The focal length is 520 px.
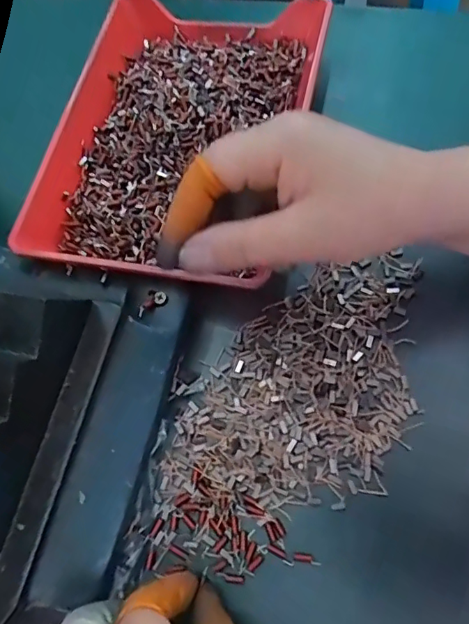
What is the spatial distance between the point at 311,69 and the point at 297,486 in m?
0.29

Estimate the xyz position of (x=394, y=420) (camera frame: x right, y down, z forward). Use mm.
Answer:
(88, 60, 287)

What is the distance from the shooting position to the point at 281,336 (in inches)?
12.50

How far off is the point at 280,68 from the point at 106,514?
1.092ft

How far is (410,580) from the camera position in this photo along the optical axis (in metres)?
0.26

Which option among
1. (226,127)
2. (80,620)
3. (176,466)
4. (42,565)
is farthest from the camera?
(226,127)

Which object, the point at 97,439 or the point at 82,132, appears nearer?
the point at 97,439

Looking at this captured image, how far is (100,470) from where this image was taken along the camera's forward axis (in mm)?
276

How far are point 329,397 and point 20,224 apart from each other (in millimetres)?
225

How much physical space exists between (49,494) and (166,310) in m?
0.12

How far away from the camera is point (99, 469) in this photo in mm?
276

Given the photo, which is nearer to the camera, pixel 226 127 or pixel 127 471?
pixel 127 471

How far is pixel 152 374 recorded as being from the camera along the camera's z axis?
0.984 feet

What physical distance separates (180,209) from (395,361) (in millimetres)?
153

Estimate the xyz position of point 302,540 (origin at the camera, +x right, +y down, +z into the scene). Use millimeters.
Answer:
(35, 119, 271)

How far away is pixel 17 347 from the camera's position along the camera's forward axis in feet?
0.86

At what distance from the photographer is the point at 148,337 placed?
30.7 cm

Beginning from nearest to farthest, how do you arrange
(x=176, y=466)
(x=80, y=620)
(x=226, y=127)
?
(x=80, y=620)
(x=176, y=466)
(x=226, y=127)

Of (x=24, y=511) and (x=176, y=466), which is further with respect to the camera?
(x=176, y=466)

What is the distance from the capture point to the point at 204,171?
0.23 meters

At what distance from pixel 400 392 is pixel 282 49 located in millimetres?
280

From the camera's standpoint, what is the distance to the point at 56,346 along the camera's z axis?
27.6 cm

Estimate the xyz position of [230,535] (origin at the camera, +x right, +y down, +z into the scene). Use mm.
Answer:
(-2, 118, 276)
